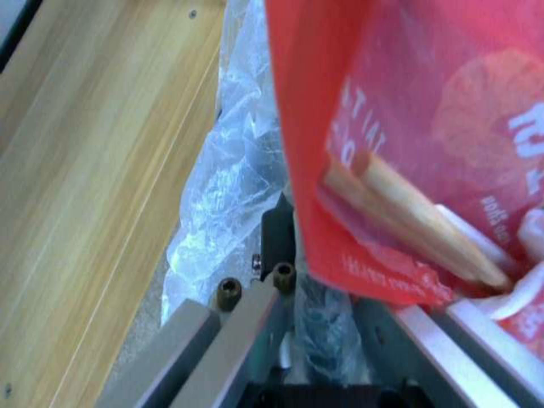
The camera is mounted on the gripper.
Report the depth value at the spot at 20,55. -> Roughly 52 centimeters from the viewpoint.
Which is nearer to us in this shot, the spot at 83,83 or the spot at 111,182? -> That would be the spot at 111,182.
How far is the spot at 202,103 from the spot at 129,232? -> approx 18 centimeters
Camera distance of the spot at 129,232? -> The depth is 39 centimeters.
Checking: how far is the spot at 15,216 from my camera right now? -> 44 centimeters from the camera.
From this vantage point, how far off is the spot at 147,50? -> Roughly 46 centimeters.
